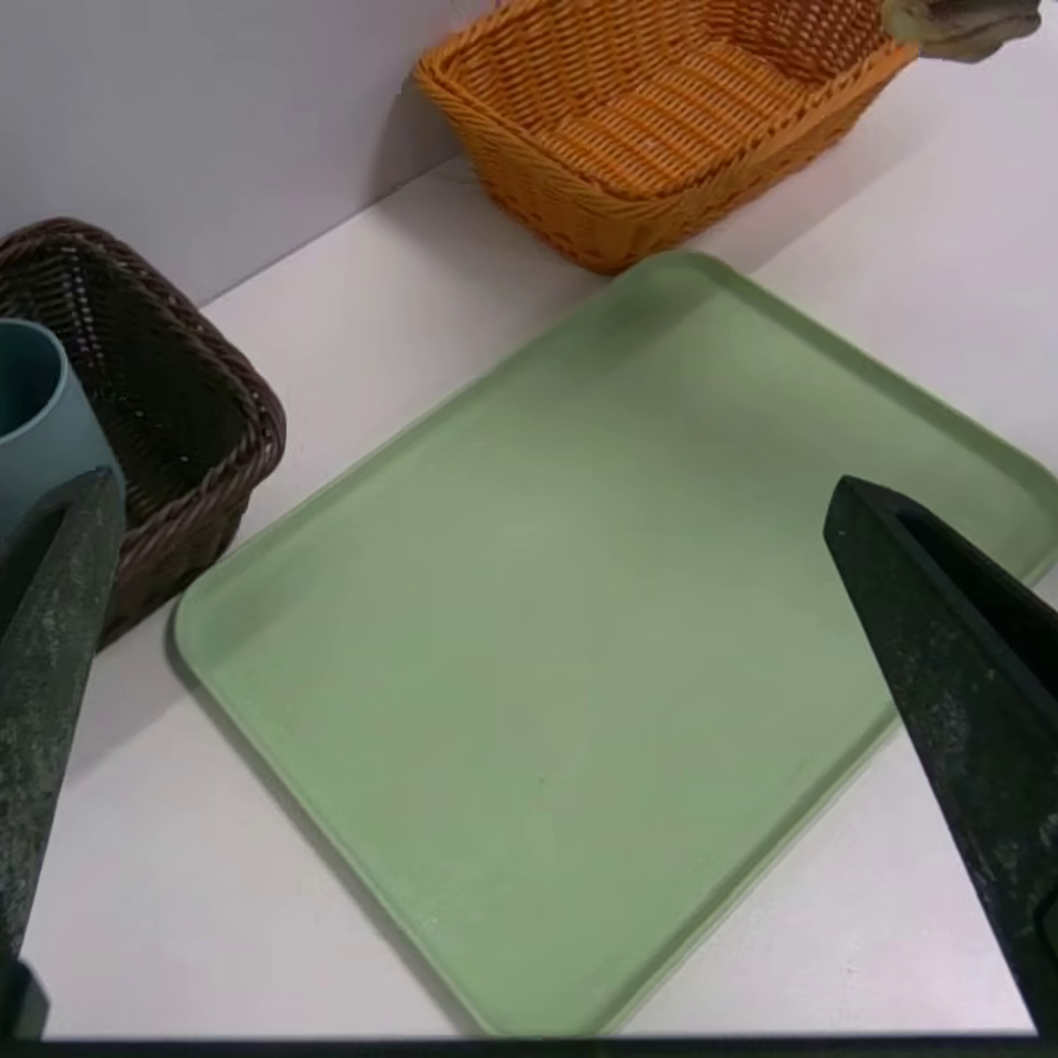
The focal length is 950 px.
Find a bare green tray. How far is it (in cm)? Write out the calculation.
Pixel: (528, 651)
Opposite edges: (470, 388), (815, 810)
Apparent size = sqrt((815 - 470)**2 + (810 - 388)**2) = 545 px
Physical size ~ 27.1 cm
Depth = focal length * physical size / apparent size = 950 * 27.1 / 545 = 47.2 cm
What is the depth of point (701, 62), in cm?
66.8
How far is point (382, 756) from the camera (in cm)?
42.2
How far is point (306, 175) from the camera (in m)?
0.57
